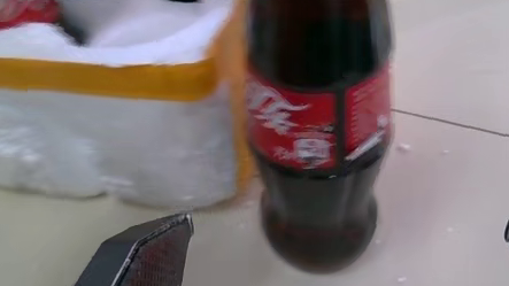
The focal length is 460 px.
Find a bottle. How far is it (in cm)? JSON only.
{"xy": [319, 185], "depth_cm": 17.2}
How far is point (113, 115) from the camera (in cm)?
18.8
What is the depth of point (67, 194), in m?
0.254
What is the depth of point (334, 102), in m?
0.143
